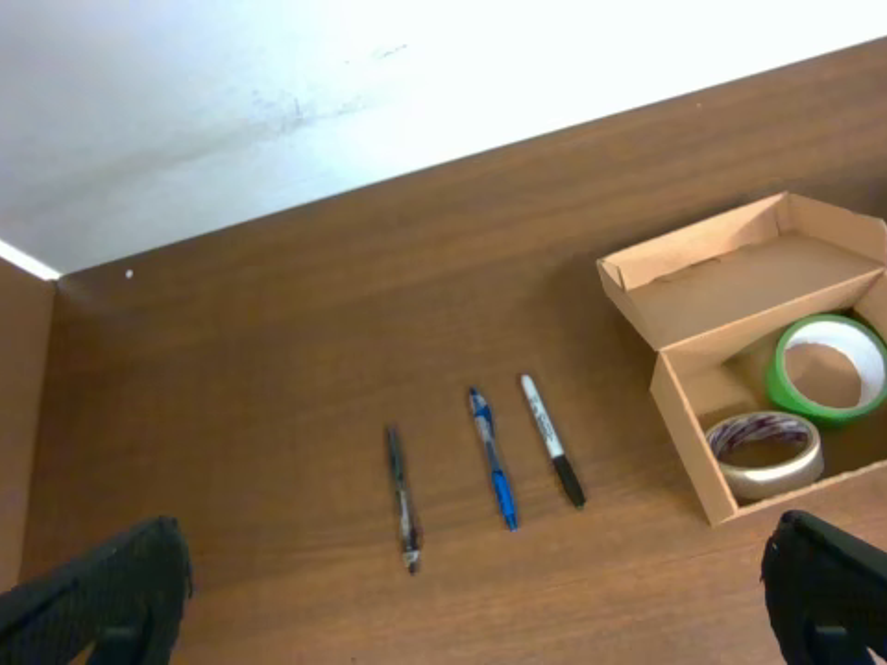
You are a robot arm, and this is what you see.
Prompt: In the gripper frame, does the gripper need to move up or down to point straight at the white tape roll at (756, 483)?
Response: down

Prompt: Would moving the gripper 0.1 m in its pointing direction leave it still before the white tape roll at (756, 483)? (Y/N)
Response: Y

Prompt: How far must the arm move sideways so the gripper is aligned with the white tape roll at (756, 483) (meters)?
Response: 0.204 m to the right

